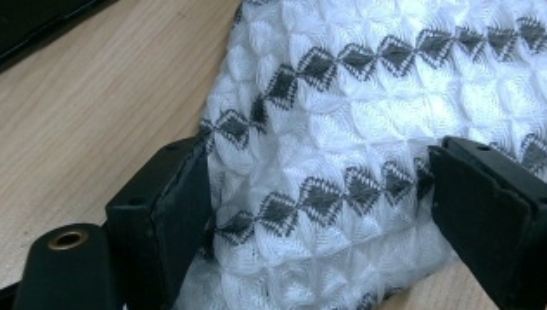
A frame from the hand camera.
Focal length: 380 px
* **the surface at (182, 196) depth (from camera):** 8 cm
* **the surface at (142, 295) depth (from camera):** 7 cm
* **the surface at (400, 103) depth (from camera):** 9 cm
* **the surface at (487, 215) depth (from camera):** 7 cm
